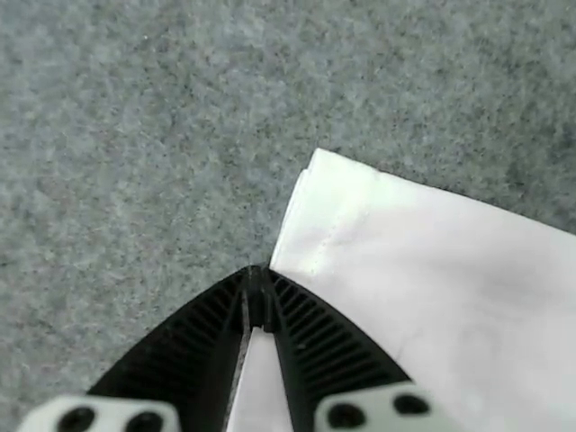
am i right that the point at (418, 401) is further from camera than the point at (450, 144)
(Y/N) N
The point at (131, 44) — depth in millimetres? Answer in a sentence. The depth is 121 mm.
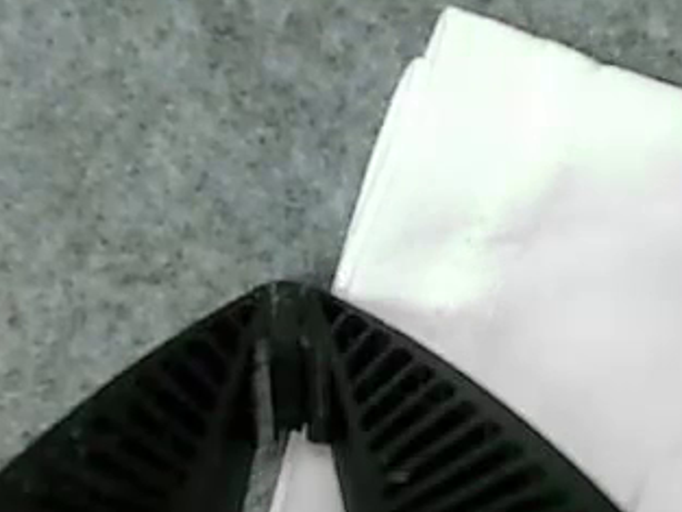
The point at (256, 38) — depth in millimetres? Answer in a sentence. The depth is 120 mm.
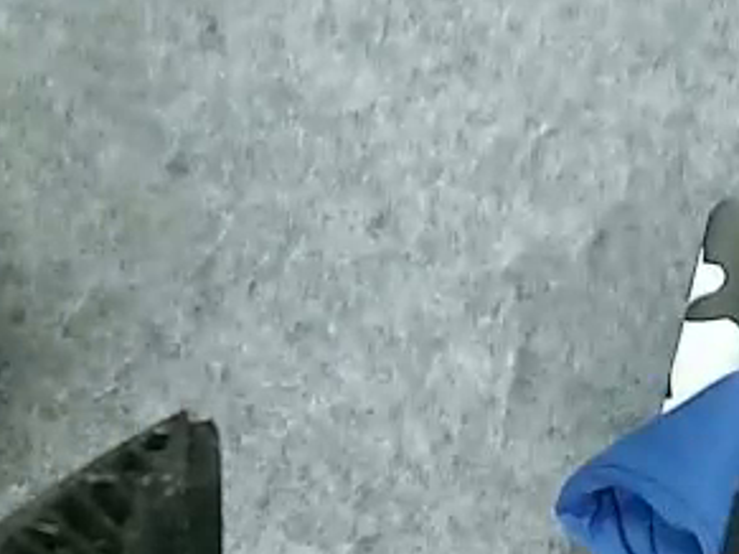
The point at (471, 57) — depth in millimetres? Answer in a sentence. The depth is 267 mm.
